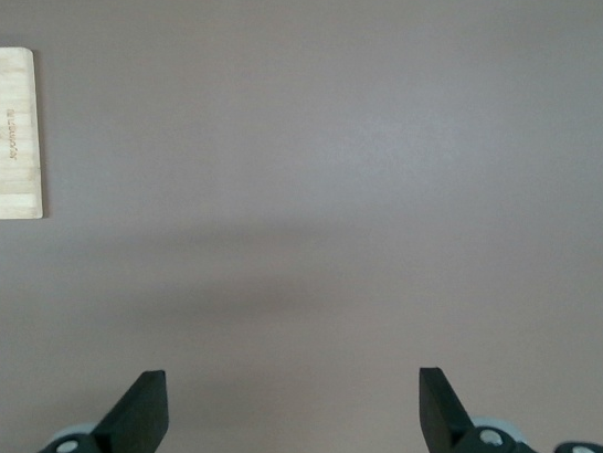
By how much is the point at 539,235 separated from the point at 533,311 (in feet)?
0.364

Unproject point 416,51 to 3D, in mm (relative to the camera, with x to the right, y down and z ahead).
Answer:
(161, -244, 583)

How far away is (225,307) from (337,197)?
0.756ft

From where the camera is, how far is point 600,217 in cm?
58.9

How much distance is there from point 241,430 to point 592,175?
0.637 metres

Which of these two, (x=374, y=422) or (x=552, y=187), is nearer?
(x=552, y=187)

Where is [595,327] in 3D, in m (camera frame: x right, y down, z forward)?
(0.433, 0.149, 0.605)

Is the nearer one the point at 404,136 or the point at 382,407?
the point at 404,136

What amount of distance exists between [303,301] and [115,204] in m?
0.307

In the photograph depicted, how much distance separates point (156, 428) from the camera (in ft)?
0.472

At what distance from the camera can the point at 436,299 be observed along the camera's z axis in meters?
0.616

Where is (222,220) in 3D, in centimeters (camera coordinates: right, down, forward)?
(-11.3, -0.9, 62.4)

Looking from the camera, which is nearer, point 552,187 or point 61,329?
point 552,187

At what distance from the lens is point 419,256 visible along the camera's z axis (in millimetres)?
612

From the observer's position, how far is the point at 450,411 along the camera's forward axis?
117 millimetres

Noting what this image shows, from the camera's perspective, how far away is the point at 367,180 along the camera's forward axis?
605 mm

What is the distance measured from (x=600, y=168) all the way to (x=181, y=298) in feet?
2.076

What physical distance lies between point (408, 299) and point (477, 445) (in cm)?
53.4

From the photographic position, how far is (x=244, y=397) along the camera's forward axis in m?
0.649

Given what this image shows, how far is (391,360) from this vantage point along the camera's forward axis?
2.065ft

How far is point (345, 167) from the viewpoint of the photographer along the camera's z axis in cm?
60.6
